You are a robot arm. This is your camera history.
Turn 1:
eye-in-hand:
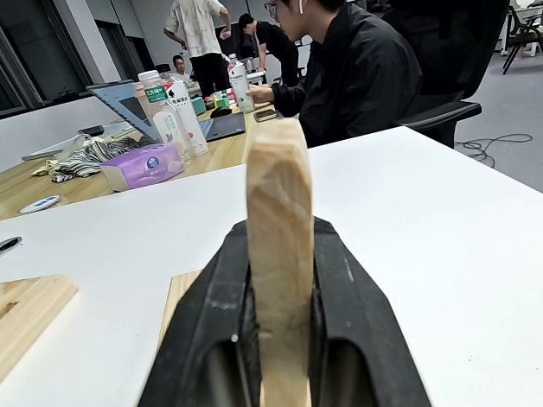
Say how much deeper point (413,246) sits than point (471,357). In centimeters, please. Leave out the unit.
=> 9
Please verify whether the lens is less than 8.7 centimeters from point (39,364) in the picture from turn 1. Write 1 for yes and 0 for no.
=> 0
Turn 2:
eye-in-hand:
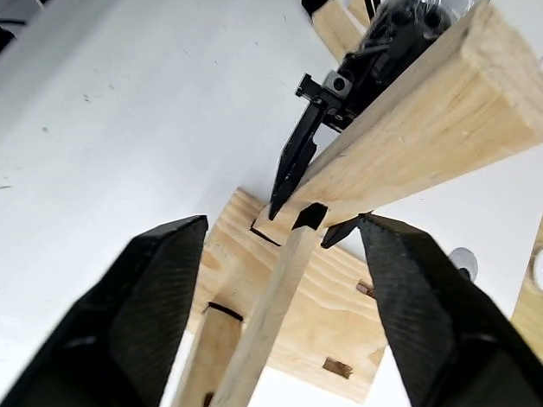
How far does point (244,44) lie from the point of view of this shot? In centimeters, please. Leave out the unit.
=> 30
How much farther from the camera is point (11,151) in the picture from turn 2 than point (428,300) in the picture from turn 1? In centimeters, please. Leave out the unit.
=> 5
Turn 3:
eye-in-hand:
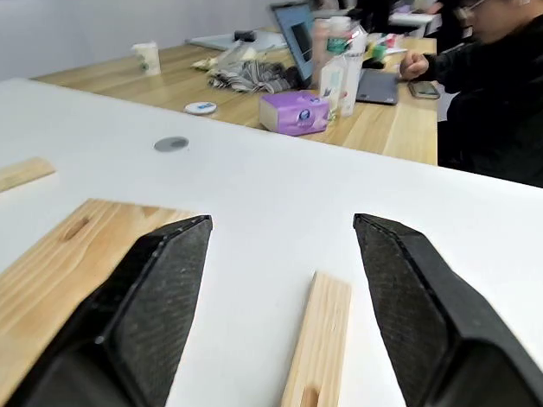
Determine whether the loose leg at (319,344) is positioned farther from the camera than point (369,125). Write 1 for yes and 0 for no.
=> 0
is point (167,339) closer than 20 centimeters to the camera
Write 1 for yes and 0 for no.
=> 1
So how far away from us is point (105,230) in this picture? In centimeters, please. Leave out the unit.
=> 28
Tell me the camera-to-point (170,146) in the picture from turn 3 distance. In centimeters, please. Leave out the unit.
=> 49
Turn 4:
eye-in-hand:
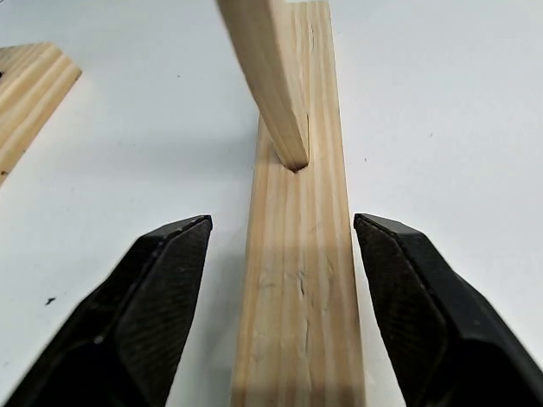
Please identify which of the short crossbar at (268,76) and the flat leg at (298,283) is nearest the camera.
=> short crossbar
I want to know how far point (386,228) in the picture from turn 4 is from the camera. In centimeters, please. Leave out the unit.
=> 8
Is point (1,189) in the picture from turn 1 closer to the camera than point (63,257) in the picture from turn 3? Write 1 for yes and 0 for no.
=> 0
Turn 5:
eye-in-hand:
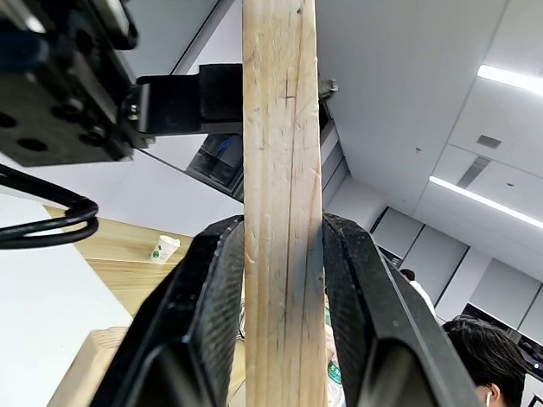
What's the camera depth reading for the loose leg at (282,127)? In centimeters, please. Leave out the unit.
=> 10
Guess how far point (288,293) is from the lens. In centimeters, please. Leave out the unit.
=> 9
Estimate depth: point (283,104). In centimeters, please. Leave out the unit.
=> 10
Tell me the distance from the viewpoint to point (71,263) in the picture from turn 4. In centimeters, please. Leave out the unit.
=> 12
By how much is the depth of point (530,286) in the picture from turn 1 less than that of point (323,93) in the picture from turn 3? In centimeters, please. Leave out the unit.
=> 39
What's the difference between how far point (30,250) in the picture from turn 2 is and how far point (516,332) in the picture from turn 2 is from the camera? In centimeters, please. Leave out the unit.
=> 18
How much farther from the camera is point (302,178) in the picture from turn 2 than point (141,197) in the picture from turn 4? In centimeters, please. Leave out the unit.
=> 3
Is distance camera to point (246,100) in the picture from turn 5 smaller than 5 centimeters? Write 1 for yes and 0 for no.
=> 0
